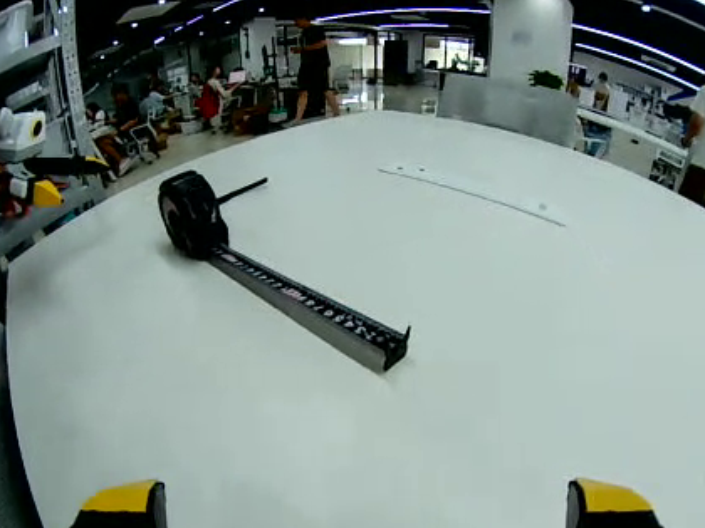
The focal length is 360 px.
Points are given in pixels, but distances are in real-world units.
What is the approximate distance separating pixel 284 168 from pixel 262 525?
22.13 inches

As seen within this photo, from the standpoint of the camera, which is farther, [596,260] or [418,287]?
[596,260]

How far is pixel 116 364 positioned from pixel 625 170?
112.8 centimetres

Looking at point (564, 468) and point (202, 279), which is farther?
point (202, 279)

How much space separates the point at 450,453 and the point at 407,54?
6.642 meters

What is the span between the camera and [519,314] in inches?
10.34

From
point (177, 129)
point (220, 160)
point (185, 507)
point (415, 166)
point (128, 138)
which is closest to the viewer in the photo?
point (185, 507)

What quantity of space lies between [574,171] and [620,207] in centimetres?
18.3

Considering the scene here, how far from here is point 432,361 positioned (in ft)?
0.740

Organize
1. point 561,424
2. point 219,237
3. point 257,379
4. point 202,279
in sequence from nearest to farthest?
point 561,424, point 257,379, point 202,279, point 219,237

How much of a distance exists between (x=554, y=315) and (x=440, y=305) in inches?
3.95

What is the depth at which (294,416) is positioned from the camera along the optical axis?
0.193m

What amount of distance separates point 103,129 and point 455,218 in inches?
174.22

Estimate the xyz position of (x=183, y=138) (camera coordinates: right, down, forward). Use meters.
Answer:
(-2.483, -1.947, 4.619)

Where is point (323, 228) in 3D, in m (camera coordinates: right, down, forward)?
(-0.033, -0.040, 0.393)

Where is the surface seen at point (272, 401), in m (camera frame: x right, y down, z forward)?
(-0.050, 0.083, 0.202)

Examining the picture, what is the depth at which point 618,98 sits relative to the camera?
4063 millimetres

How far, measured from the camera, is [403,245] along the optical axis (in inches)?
14.01

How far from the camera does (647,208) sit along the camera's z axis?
50.4 centimetres

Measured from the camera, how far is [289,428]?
0.185m

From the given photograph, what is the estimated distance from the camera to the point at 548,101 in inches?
35.26

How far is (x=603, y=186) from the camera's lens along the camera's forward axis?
578mm

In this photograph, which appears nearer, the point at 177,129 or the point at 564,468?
the point at 564,468
